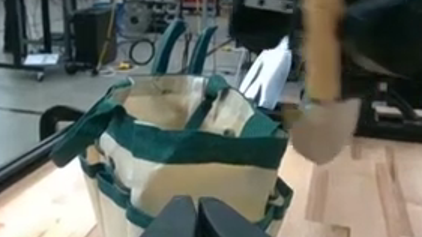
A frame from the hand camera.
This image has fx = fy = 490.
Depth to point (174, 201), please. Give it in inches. 3.9 inches
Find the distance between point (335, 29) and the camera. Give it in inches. 10.6 inches
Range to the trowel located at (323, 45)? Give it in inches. 10.8 inches
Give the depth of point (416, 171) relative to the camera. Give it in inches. 25.1 inches
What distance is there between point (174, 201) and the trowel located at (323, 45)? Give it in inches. 7.7 inches
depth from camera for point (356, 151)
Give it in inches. 27.6 inches
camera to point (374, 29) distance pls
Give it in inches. 10.5 inches
